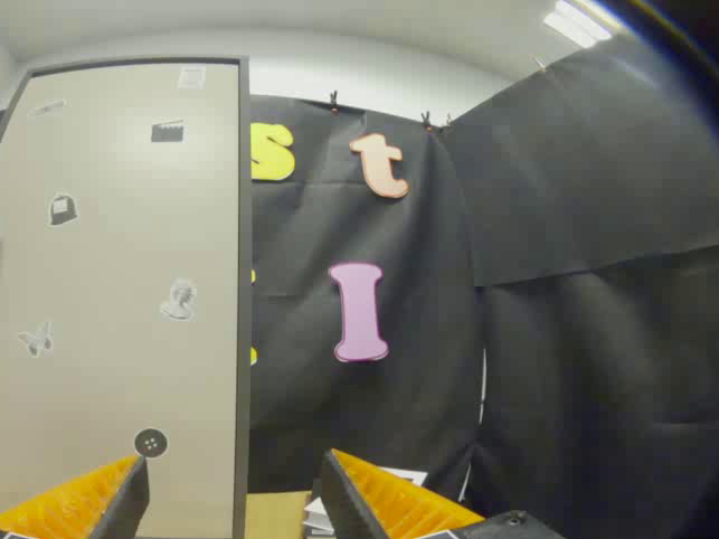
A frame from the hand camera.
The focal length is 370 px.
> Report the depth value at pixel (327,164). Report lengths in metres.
Approx. 1.188m.
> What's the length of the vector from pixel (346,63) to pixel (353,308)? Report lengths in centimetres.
Approx. 126.8cm.
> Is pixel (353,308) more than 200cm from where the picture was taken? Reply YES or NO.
NO.
